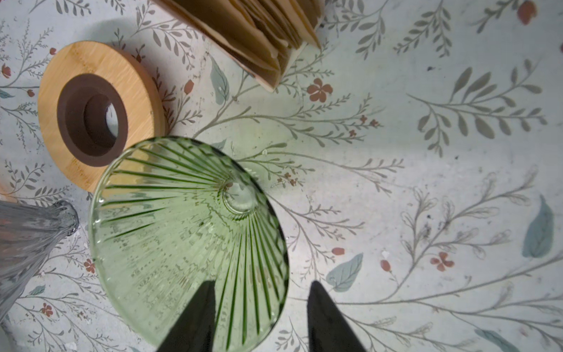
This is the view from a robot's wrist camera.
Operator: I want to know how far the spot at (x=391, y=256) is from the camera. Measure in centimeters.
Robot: Depth: 16.9 cm.
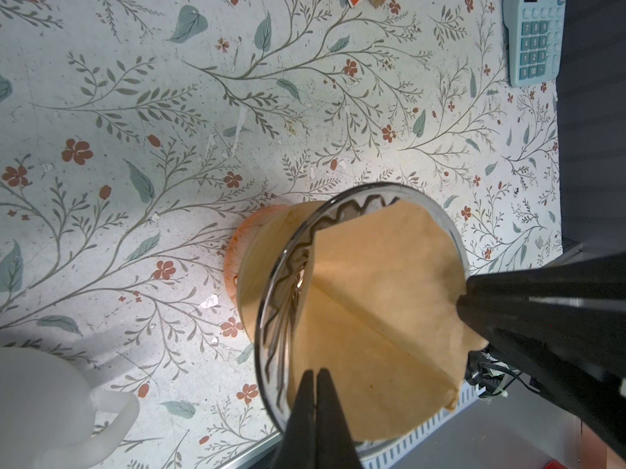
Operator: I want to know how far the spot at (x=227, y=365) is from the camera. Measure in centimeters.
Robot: Depth: 24.0 cm.
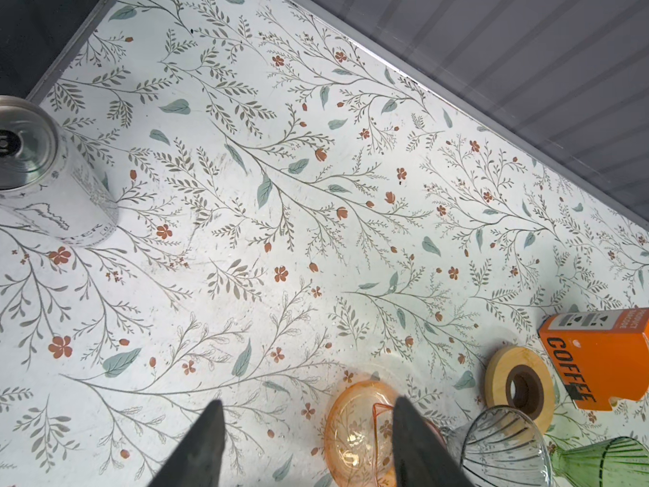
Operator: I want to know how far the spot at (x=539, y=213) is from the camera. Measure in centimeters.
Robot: Depth: 52.8 cm.
